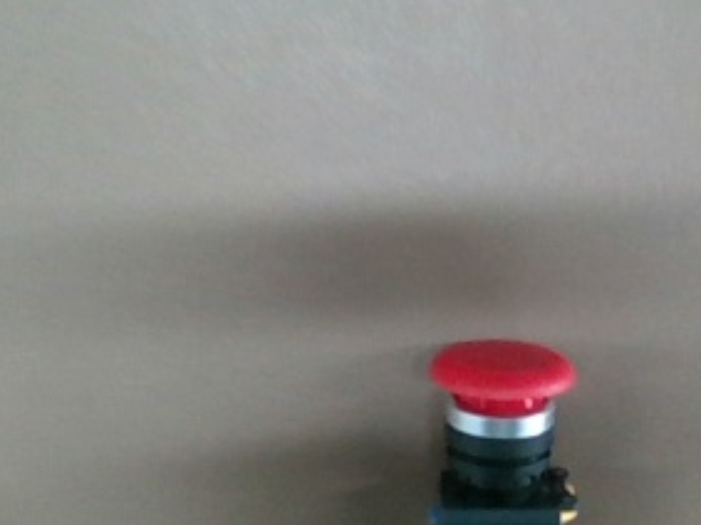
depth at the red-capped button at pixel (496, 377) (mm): 255
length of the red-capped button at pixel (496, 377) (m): 0.040
